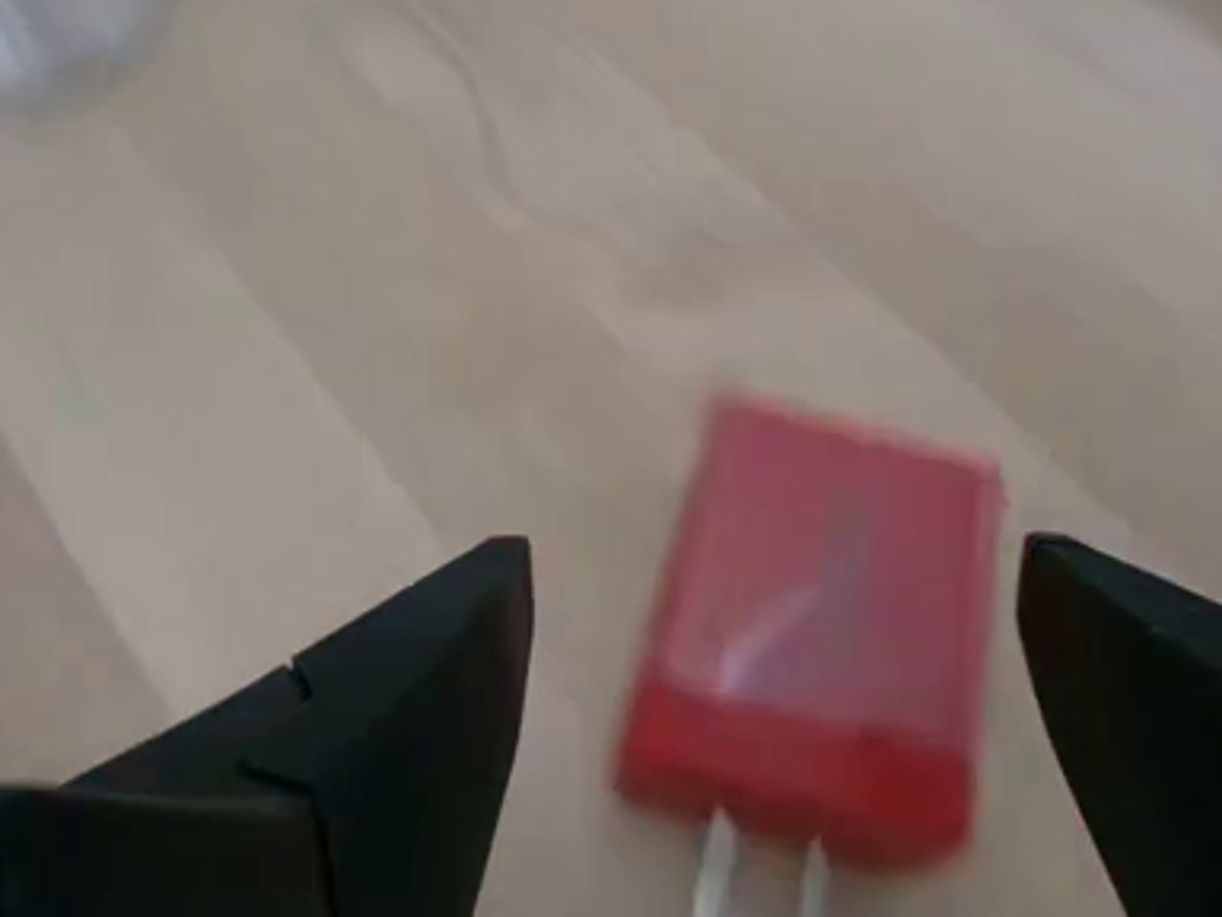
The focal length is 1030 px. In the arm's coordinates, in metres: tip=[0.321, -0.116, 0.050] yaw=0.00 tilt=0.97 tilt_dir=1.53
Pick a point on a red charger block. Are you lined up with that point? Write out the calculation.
Red charger block: pixel (813, 667)
Going straight down, the gripper lands at: (742, 669)
Error right in the image ≈ 0.010 m
Error up in the image ≈ 0.000 m
Image right, in the arm's axes = (cos(yaw), sin(yaw)) = (cos(0.00), sin(0.00)) = (1.000, 0.000)
Image up, in the arm's axes = (-sin(yaw), cos(yaw)) = (0.000, 1.000)
Move = error right × image right + error up × image up = 0.010 × (1.000, 0.000) + 0.000 × (0.000, 1.000) = (0.010, 0.000) m
Goal = tip + move = (0.321, -0.116) + (0.010, 0.000) = (0.331, -0.116) m
Length of the move = √(0.010² + 0.000²) = 0.010 m
Lined up (within 0.02 m)? 0.010 < 0.02, so yes
